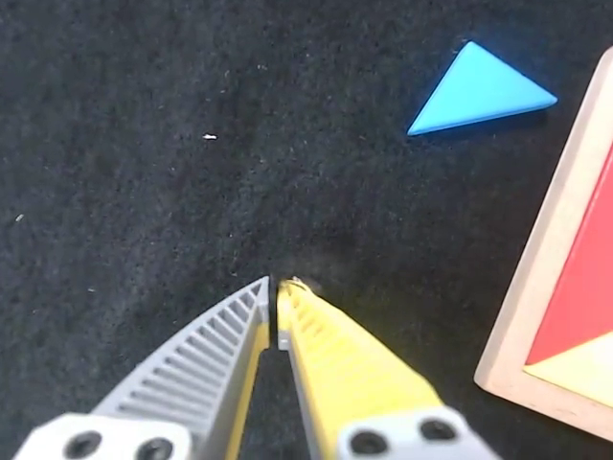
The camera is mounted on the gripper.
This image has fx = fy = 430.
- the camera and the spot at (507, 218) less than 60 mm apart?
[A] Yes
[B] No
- B
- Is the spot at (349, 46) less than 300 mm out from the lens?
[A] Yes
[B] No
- A
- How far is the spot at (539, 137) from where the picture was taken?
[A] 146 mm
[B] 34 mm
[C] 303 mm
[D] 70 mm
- A
